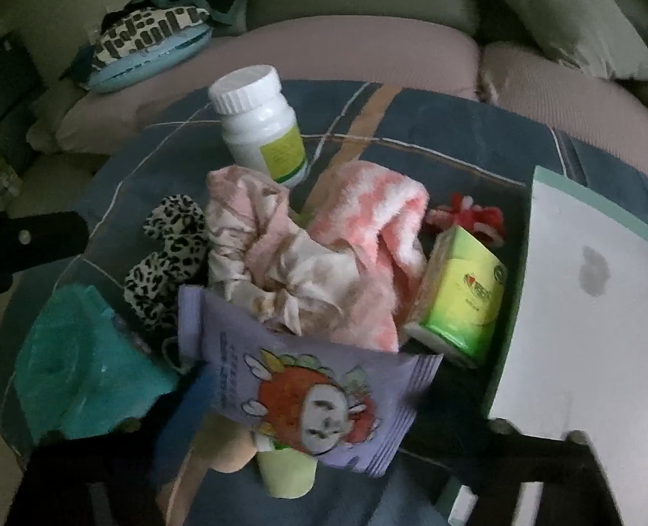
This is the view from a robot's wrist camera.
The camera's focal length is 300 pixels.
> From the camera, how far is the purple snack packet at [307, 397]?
~9.6 centimetres
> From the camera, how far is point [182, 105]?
~38.7 centimetres
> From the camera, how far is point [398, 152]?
~23.9 centimetres
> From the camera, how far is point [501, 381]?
~10.9 centimetres
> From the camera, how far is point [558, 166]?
~21.5 centimetres
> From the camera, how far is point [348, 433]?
~9.4 centimetres
